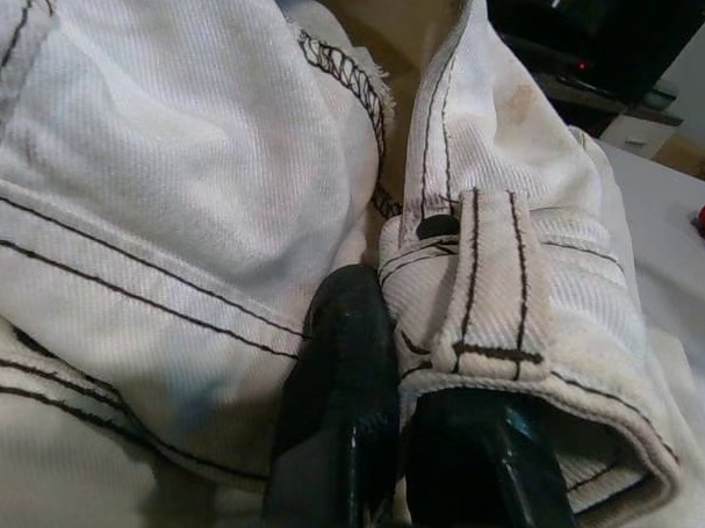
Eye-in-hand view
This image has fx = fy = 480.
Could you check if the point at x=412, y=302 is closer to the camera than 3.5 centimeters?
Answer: no
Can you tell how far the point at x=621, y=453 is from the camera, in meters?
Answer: about 0.065 meters
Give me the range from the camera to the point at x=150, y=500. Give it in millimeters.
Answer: about 77 millimeters
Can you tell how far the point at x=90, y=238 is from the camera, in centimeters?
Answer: about 6.4 centimeters
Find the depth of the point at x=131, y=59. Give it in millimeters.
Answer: about 74 millimeters
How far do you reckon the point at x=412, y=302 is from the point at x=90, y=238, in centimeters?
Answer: about 4.7 centimeters
